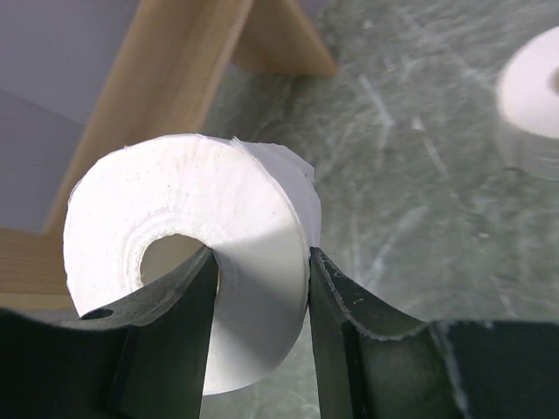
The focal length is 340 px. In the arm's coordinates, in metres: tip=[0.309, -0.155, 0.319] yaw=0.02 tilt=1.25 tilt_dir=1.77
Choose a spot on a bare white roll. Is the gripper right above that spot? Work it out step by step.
Bare white roll: pixel (175, 205)
Where the gripper would land: (264, 252)
Error right in the picture ≈ -0.021 m
Error up in the picture ≈ 0.014 m
Picture right, in the arm's axes = (cos(yaw), sin(yaw)) = (cos(0.02), sin(0.02)) = (1.000, 0.020)
Picture up, in the arm's axes = (-sin(yaw), cos(yaw)) = (-0.020, 1.000)
Move = error right × picture right + error up × picture up = -0.021 × (1.000, 0.020) + 0.014 × (-0.020, 1.000) = (-0.021, 0.014) m
Goal = tip + move = (0.309, -0.155) + (-0.021, 0.014) = (0.288, -0.141) m
Length of the move = √((-0.021)² + 0.014²) = 0.025 m
Lined up (within 0.02 m)? 0.025 ≥ 0.02, so no
